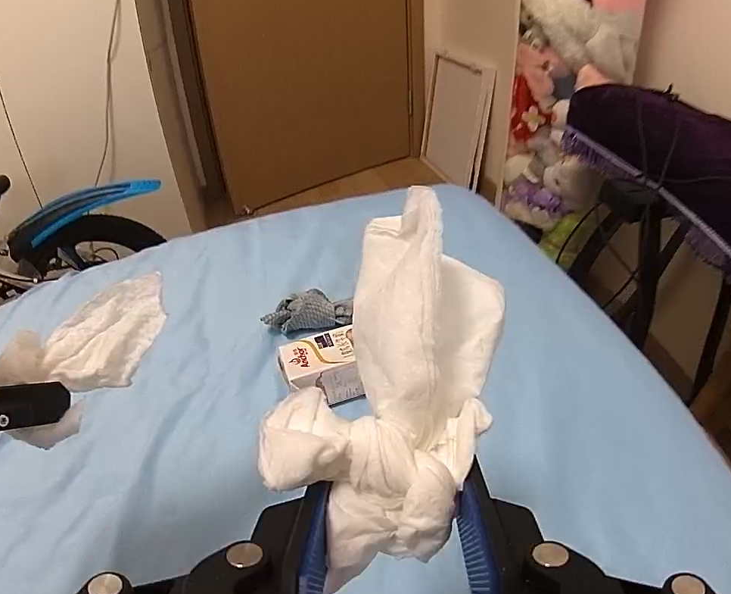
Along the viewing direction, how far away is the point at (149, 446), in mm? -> 351 mm.
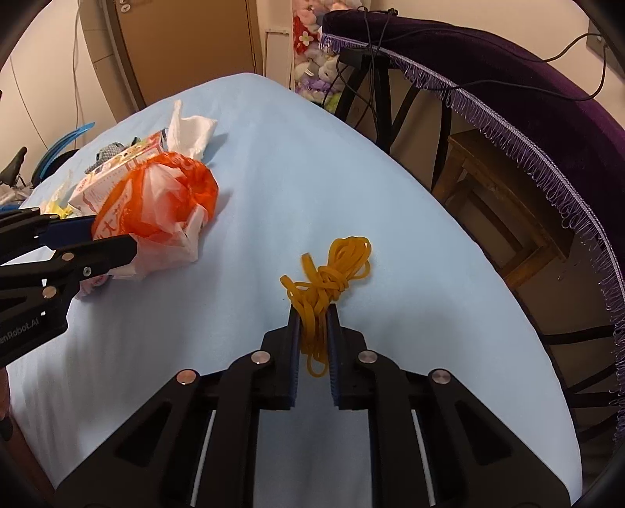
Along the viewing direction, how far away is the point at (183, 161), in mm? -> 137 mm.
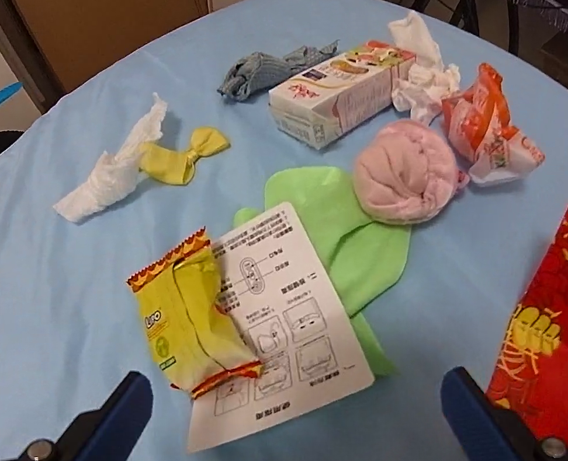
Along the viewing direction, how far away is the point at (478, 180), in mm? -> 214 mm.
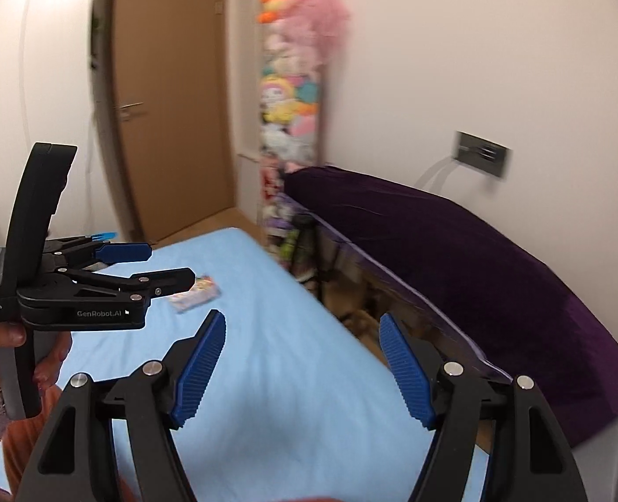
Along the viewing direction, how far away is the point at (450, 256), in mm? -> 575 mm.
